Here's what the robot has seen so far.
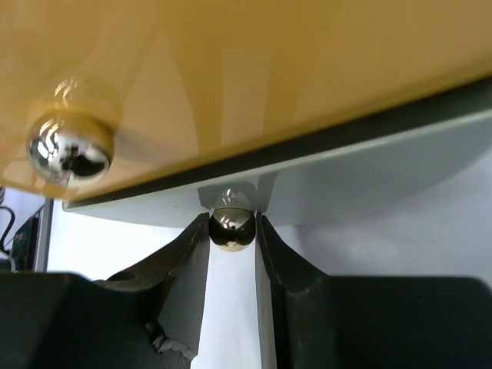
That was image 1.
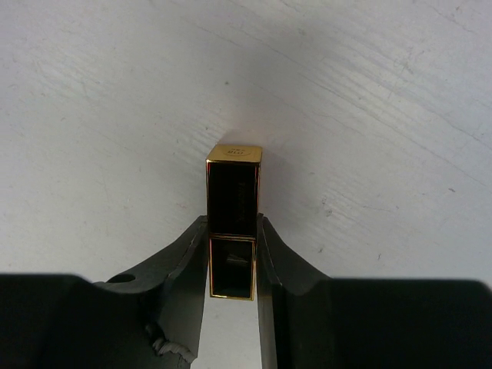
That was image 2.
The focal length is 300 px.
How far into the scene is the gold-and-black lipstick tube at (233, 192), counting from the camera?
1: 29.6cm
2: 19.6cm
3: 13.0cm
3
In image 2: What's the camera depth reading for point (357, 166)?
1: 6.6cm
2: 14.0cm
2
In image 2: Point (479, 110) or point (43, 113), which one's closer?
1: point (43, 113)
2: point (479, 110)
2
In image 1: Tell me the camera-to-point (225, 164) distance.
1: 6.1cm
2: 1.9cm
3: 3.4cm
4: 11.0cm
4
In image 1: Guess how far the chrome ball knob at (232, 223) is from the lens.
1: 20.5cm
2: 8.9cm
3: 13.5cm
3
